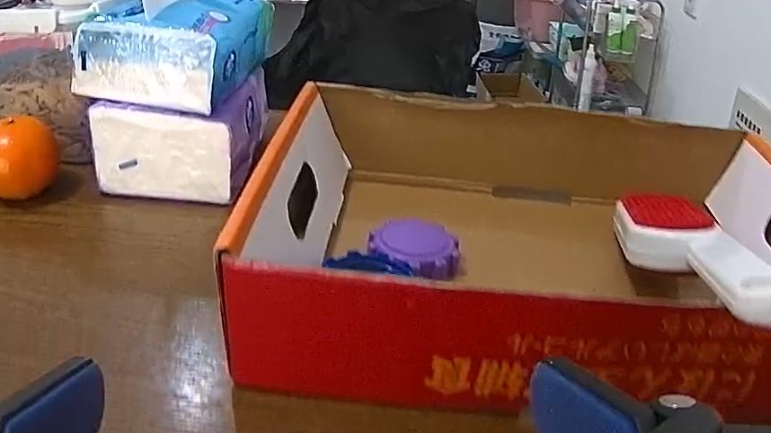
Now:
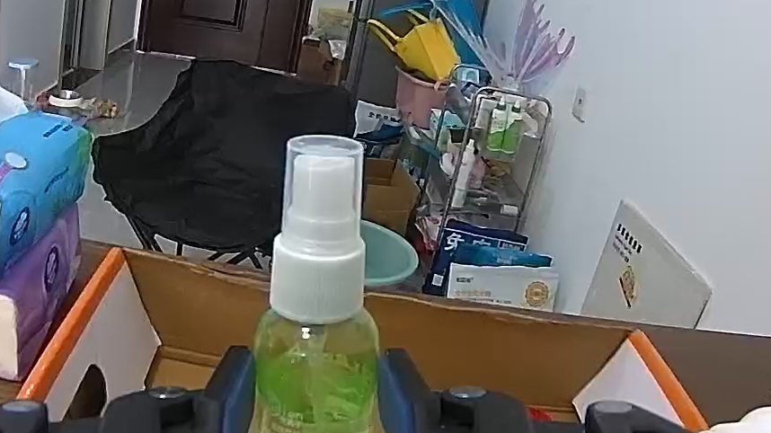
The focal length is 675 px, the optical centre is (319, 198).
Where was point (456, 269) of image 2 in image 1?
hidden
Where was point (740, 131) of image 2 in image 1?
out of view
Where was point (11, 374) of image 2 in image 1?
[224, 198]
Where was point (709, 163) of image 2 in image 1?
out of view
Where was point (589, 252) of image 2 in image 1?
hidden
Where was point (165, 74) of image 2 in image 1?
[284, 17]
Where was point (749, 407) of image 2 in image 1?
out of view
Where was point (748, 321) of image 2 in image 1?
out of view
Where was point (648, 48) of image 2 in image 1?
out of view
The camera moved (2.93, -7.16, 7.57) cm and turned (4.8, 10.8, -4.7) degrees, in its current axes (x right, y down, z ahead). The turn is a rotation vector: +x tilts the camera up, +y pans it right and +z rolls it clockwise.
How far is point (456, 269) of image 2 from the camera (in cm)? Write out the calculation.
In image 1: hidden, so can't triangulate
Depth ≈ 162.2 cm
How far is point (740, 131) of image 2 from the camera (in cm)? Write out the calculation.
In image 1: out of view, so can't triangulate
Depth ≈ 102.6 cm
